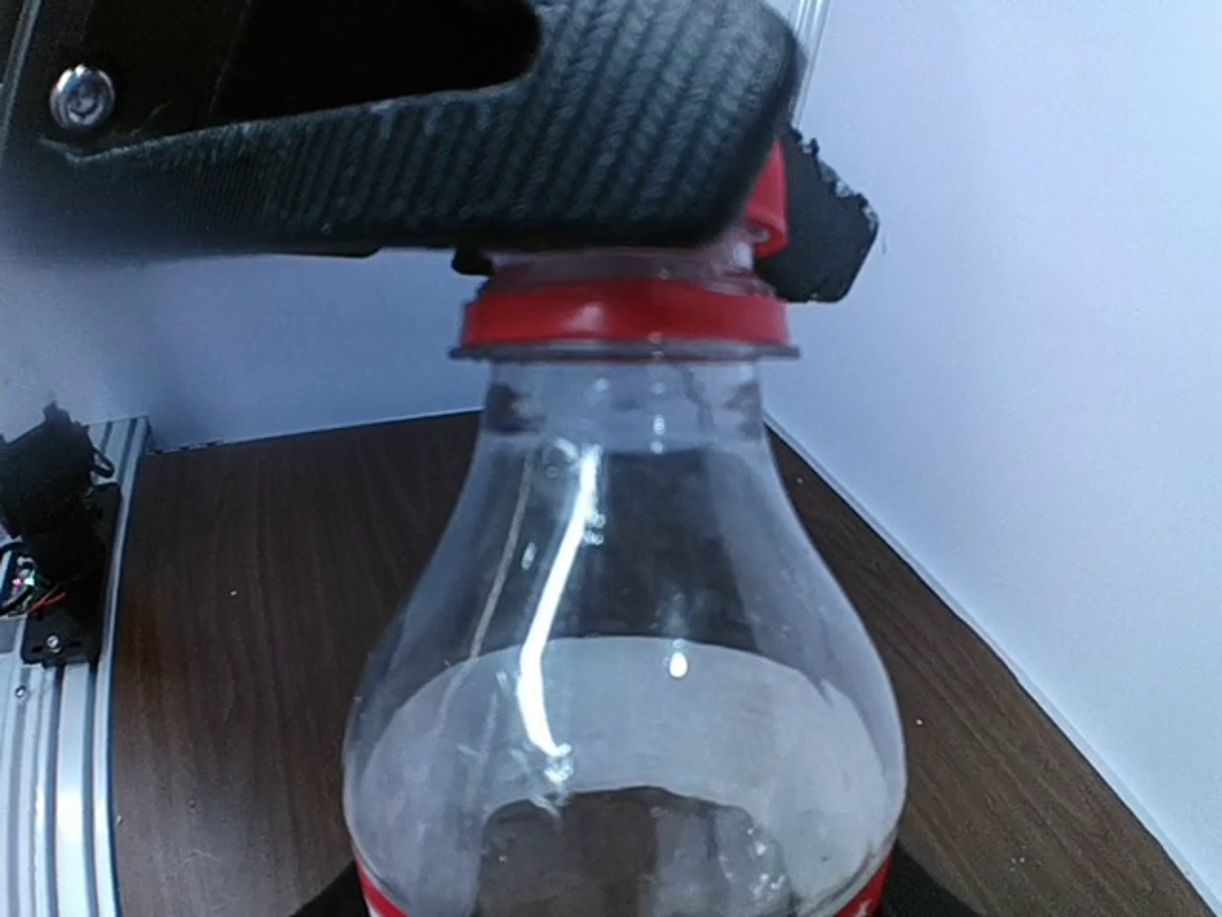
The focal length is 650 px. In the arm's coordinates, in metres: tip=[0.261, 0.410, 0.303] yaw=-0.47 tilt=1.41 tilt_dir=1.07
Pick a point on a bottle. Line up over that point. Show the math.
Bottle: pixel (621, 688)
Where the gripper would land: (630, 801)
Gap right in the picture ≈ -0.009 m
Gap up in the picture ≈ -0.011 m, after correcting for the viewing angle (in raw pixels, the point is above the landing spot)
Picture right, in the arm's axes = (cos(yaw), sin(yaw)) = (cos(-0.47), sin(-0.47)) = (0.892, -0.453)
Picture up, in the arm's axes = (-sin(yaw), cos(yaw)) = (0.453, 0.892)
Move = gap right × picture right + gap up × picture up = -0.009 × (0.892, -0.453) + (-0.011) × (0.453, 0.892) = (-0.013, -0.006) m
Goal = tip + move = (0.261, 0.410) + (-0.013, -0.006) = (0.248, 0.404) m
Distance to move = √((-0.013)² + (-0.006)²) = 0.014 m
Lined up already (within 0.02 m)? 0.014 < 0.02, so yes
